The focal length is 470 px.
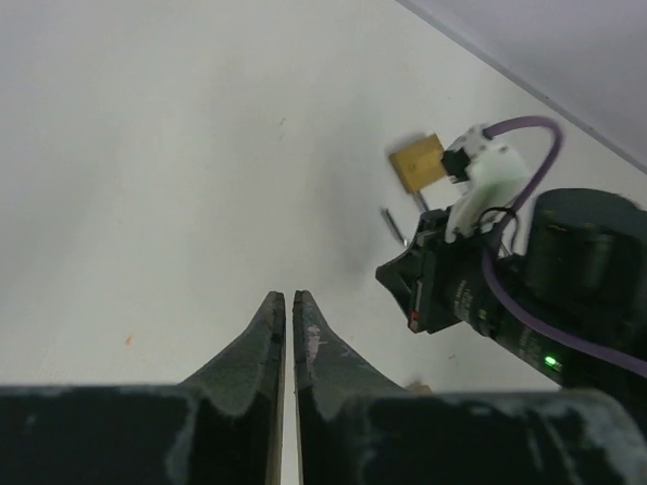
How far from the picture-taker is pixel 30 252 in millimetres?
362

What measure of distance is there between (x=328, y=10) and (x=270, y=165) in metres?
0.218

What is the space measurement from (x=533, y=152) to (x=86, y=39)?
554 mm

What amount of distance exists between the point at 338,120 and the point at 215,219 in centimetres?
18.4

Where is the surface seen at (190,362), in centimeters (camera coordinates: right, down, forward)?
(-11.4, 10.3, 39.7)

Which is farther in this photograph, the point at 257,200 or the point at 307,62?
the point at 307,62

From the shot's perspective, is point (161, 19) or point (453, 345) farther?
point (453, 345)

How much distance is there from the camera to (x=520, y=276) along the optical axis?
0.300 metres

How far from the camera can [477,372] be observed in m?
0.526

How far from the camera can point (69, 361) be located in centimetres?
35.7

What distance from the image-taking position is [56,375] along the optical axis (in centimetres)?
35.2

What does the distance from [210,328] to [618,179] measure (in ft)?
2.093

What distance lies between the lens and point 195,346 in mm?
402

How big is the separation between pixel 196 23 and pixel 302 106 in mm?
136

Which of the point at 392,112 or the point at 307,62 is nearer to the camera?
the point at 307,62

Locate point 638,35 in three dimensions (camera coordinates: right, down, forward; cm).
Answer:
(37.9, -25.0, 58.5)

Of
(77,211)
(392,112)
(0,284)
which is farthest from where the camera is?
(392,112)

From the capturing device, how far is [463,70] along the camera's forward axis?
626 millimetres

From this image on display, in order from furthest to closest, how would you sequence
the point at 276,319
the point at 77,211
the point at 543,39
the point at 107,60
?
the point at 543,39, the point at 107,60, the point at 77,211, the point at 276,319

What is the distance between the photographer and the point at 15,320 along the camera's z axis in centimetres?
34.7

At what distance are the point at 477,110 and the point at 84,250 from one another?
498 millimetres

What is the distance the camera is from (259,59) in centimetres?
49.3

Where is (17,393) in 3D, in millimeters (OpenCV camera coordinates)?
(-22, 11, 33)
